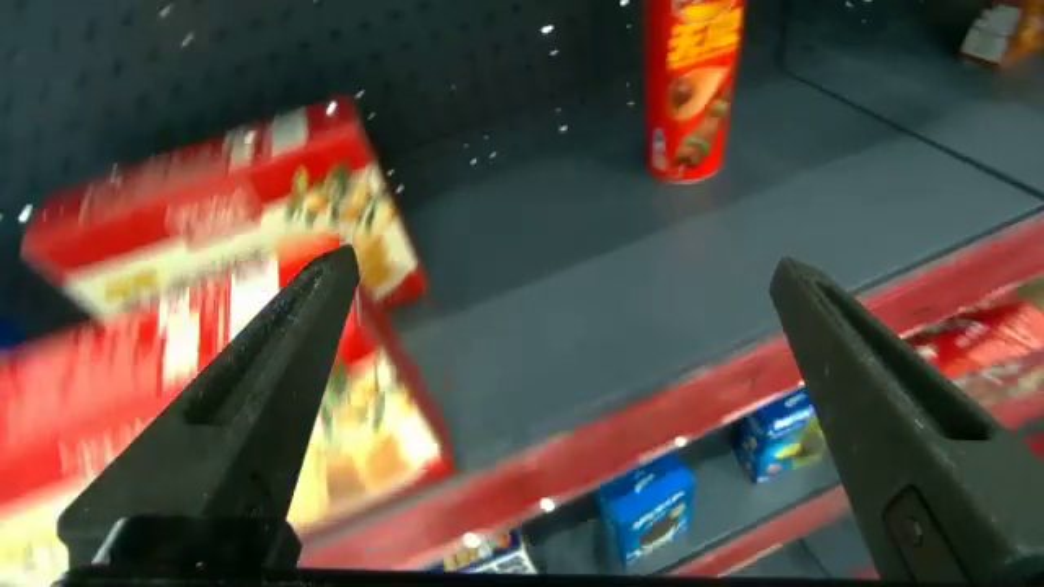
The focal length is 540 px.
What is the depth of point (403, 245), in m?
0.39
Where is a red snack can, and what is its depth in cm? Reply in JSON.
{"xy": [694, 26], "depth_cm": 37.5}
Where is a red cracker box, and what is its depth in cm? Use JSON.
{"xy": [269, 188], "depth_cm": 32.4}
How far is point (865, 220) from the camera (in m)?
0.40
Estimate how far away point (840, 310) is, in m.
0.10
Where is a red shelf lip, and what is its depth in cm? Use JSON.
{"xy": [483, 503], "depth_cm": 32.4}
